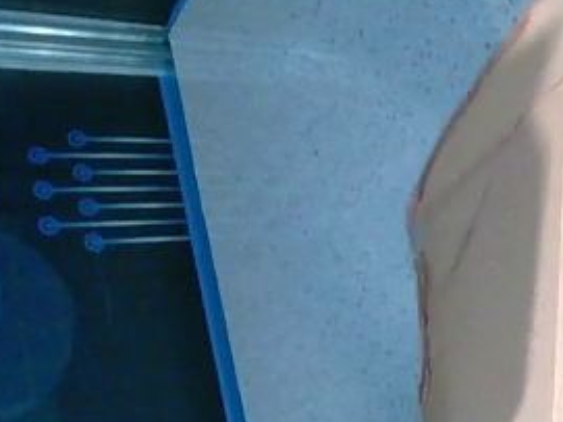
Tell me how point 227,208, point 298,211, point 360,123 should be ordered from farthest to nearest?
point 227,208 → point 298,211 → point 360,123

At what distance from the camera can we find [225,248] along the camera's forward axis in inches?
29.31

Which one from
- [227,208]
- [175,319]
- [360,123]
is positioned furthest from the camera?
[175,319]

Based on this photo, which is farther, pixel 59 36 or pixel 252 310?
pixel 59 36

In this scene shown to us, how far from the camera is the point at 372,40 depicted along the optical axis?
1.702 ft

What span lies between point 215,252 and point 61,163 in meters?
0.18

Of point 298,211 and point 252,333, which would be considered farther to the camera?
point 252,333

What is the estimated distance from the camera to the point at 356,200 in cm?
54.1

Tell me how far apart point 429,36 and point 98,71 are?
1.617ft

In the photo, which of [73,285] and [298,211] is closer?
[298,211]

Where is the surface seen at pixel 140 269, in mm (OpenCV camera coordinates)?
(-136, 58, 811)

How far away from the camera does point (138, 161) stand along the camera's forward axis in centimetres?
86.0

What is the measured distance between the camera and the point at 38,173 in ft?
2.65

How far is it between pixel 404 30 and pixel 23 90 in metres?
0.48

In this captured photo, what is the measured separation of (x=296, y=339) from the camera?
623mm

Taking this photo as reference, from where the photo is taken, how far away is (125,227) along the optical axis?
2.699 feet

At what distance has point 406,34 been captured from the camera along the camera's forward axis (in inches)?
19.13

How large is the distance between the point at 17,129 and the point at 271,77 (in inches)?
11.72

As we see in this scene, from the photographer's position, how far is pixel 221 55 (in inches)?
29.09

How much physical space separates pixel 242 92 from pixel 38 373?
0.994 feet

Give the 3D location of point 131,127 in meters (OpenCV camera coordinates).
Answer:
(-0.152, -0.084, 0.873)

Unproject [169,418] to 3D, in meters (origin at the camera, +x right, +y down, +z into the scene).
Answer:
(-0.104, 0.194, 0.760)

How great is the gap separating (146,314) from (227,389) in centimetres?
10.6
